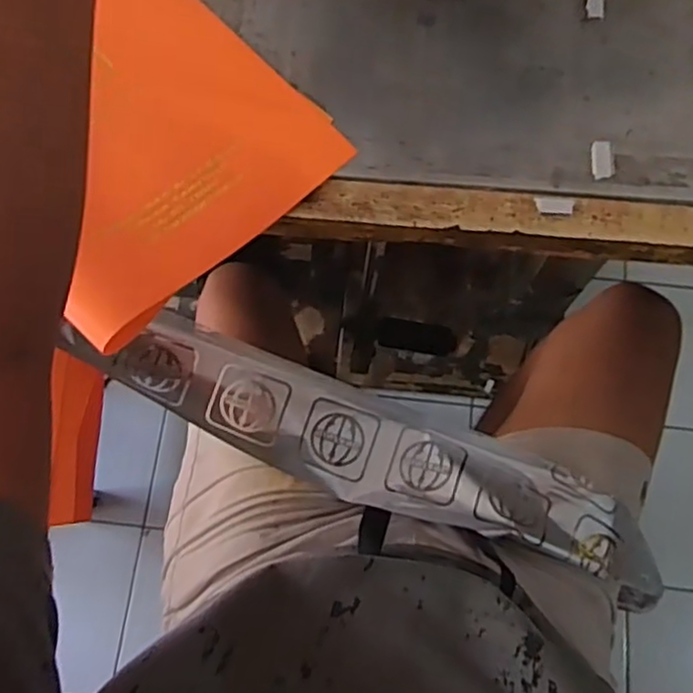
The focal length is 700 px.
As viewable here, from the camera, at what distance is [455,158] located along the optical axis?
0.529 m

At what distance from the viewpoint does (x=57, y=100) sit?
285 millimetres

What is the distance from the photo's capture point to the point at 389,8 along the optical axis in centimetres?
57.7

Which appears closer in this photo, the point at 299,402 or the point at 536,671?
the point at 536,671

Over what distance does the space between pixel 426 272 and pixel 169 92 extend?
0.932m

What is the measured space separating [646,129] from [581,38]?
0.093 m

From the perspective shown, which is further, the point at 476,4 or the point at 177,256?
the point at 476,4

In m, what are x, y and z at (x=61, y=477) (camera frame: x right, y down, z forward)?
(-0.358, 0.165, 0.878)

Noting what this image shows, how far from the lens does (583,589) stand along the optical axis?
65.0 centimetres

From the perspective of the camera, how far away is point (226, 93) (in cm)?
54.6

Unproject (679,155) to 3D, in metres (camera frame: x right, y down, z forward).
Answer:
(0.252, -0.144, 0.526)

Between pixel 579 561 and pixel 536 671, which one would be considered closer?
pixel 536 671

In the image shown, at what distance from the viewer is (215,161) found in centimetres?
53.1

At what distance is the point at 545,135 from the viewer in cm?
53.1

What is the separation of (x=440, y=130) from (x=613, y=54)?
0.154 m

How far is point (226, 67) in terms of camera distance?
555 millimetres

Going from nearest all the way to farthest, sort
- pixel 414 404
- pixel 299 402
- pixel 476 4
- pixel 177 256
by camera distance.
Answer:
pixel 177 256, pixel 476 4, pixel 299 402, pixel 414 404

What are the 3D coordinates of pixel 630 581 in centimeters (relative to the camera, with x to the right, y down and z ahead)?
(28.5, 23.5, 69.9)

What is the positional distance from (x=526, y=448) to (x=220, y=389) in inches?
11.88

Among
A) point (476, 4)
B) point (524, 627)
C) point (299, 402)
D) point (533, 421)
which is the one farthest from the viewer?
point (533, 421)

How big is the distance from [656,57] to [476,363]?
913mm

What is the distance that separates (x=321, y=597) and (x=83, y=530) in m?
0.937

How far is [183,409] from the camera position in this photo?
0.637 metres
